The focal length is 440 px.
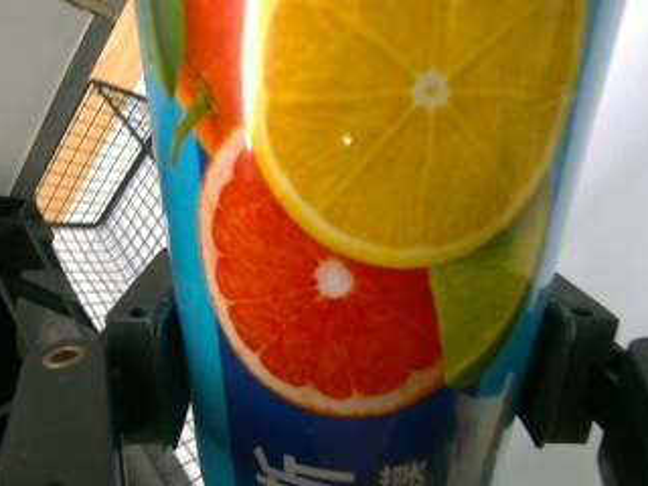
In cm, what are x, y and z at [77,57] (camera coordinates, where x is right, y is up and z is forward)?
(-80.0, 60.3, 136.9)

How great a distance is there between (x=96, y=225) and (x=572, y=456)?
0.42m

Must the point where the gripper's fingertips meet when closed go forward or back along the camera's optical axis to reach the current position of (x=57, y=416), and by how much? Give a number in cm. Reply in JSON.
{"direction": "back", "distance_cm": 6.1}

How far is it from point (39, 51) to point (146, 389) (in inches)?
62.68

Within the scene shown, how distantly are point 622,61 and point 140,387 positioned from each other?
267 mm

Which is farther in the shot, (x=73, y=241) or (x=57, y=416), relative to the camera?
(x=73, y=241)

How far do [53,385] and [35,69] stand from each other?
5.249ft

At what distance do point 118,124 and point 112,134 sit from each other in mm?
12

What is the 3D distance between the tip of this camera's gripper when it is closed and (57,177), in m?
0.44

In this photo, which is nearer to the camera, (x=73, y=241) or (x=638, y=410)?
(x=638, y=410)

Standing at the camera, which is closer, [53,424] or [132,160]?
[53,424]

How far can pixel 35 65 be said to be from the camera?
1285 mm

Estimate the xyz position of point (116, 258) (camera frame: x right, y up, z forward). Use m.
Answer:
(-0.198, -0.014, 0.405)

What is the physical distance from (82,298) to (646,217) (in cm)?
38.2

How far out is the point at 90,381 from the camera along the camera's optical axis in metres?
0.06

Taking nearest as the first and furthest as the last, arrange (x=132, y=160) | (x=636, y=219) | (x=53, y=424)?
(x=53, y=424) < (x=636, y=219) < (x=132, y=160)

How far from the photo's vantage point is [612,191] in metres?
0.23

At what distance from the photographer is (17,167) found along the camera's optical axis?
138.7 cm

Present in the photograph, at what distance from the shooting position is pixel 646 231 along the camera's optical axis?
0.22 m

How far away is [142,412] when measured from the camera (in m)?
0.07

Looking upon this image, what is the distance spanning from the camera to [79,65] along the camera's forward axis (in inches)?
54.61

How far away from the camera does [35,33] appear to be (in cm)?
124.5

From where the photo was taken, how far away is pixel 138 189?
389 millimetres

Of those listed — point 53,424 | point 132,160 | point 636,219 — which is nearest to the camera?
point 53,424

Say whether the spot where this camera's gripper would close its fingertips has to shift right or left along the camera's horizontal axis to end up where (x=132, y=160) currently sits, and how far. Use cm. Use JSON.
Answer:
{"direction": "left", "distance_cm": 17.7}

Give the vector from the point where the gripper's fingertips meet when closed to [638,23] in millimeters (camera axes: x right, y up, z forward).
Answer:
(154, 116, 114)

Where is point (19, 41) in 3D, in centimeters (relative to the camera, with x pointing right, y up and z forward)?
(-89.6, 59.3, 122.4)
